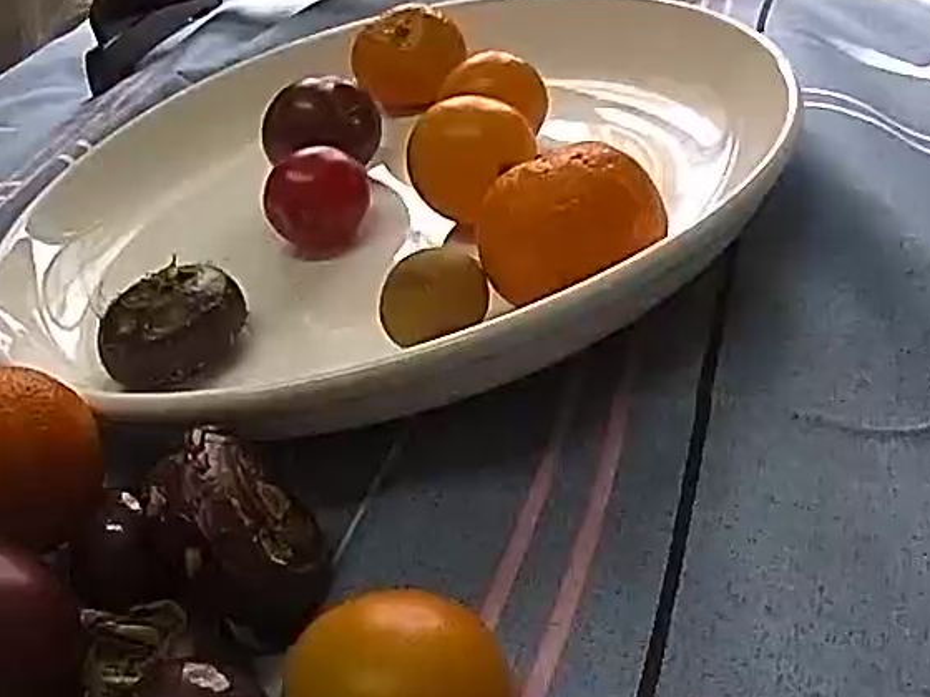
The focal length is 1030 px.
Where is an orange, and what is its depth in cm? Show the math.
Pixel: (562, 216)
Opposite edges: (481, 254), (649, 176)
Size in the image = sqrt((649 - 481)^2 + (254 - 176)^2) = 185 px
Actual size: about 4.3 cm
Depth = focal length * actual size / size in the image = 1030 * 4.3 / 185 = 23.9 cm
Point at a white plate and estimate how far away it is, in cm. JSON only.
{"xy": [683, 90], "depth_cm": 31.9}
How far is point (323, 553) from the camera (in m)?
0.202
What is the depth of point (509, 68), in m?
0.309
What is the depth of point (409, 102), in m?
0.369
